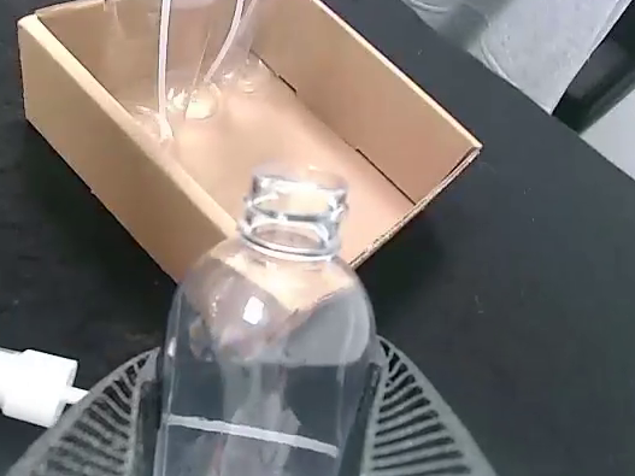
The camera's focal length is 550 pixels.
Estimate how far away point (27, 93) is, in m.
0.227
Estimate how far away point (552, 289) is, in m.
0.294
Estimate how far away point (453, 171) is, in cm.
26.3
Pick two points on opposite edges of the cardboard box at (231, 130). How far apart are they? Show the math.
Real span ≈ 18.2 cm
Edges: (53, 146), (446, 112)
Span in the image = √((446 − 53)² + (146 − 112)²) = 394 px
